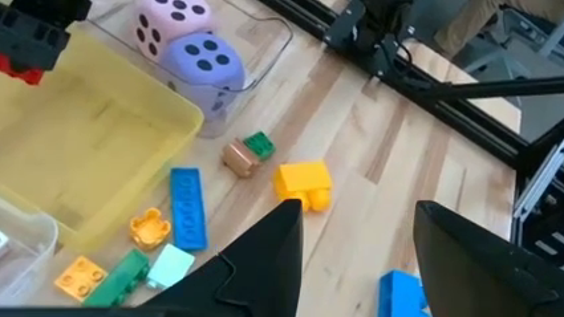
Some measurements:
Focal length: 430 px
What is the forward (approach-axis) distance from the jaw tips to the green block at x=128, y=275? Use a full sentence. The axial distance from the jaws to the green block at x=128, y=275 is 22.8 centimetres.
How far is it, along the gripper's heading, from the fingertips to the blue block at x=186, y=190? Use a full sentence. Along where the gripper points, the separation between its tips and the blue block at x=186, y=190 is 33.7 centimetres.
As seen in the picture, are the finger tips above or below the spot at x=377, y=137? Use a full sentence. In the picture, the finger tips are below the spot at x=377, y=137.
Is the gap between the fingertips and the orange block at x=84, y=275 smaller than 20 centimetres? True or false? false
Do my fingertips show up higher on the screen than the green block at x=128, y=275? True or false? True.
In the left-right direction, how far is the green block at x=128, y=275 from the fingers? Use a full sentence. I need to move sideways to line up with the green block at x=128, y=275, and the move is 18.9 centimetres to the left.
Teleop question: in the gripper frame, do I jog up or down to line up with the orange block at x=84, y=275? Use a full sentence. In the tool frame, pointing straight at the orange block at x=84, y=275 requires the gripper to move down.
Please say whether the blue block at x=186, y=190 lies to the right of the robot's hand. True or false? false
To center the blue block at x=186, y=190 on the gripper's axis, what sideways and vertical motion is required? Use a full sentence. The alignment correction needed for the blue block at x=186, y=190 in the end effector's frame is 16.5 centimetres to the left and 15.3 centimetres down.
